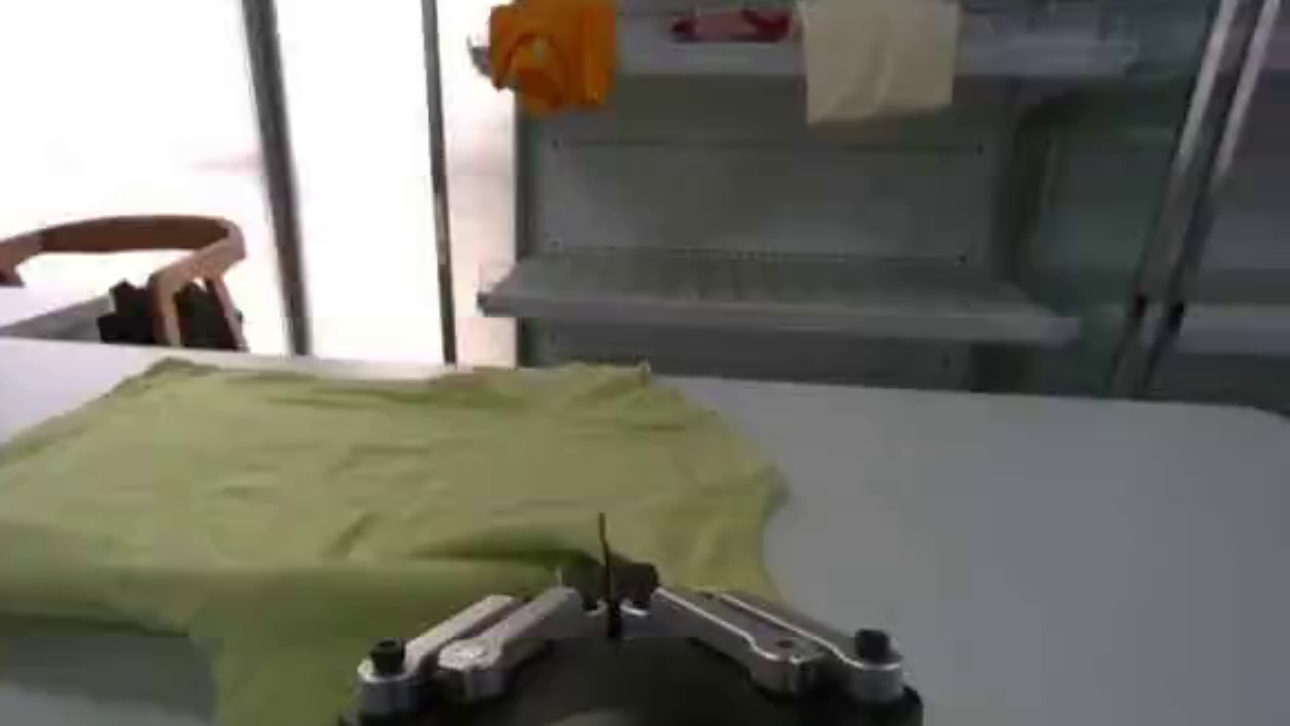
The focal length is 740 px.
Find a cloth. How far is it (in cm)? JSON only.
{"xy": [878, 41], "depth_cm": 97.9}
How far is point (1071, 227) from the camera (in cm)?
129.0
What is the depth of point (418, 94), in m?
1.68
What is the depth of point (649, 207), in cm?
146.4
